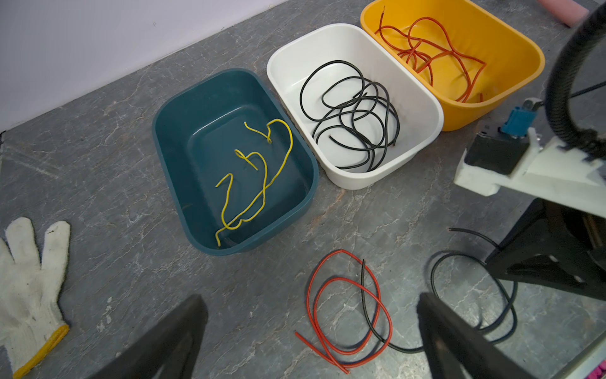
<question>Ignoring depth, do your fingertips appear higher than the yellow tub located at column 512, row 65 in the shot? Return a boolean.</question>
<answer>False.</answer>
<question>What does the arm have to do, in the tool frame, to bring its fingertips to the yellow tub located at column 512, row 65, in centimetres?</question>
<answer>It's 30.5 centimetres right, 9.6 centimetres up and 28.7 centimetres forward.</answer>
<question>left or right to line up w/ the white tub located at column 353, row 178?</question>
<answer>The answer is right.</answer>
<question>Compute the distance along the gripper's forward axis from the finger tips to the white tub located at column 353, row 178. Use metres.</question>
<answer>Approximately 0.156 metres.</answer>
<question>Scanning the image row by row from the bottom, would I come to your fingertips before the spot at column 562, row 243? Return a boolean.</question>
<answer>True.</answer>
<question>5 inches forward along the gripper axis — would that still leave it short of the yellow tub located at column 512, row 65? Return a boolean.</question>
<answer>True</answer>
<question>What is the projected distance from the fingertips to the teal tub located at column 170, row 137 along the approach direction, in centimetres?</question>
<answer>Estimated 25.5 centimetres.</answer>
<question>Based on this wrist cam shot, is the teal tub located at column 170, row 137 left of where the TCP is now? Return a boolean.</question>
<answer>True</answer>
